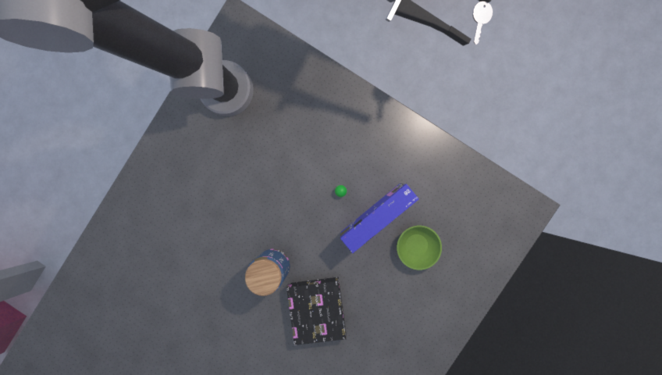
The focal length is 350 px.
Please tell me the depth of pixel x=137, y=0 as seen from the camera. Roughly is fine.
About 171 cm.

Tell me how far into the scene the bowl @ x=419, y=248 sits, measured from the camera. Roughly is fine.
About 76 cm.

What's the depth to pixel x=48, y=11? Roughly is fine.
About 33 cm.

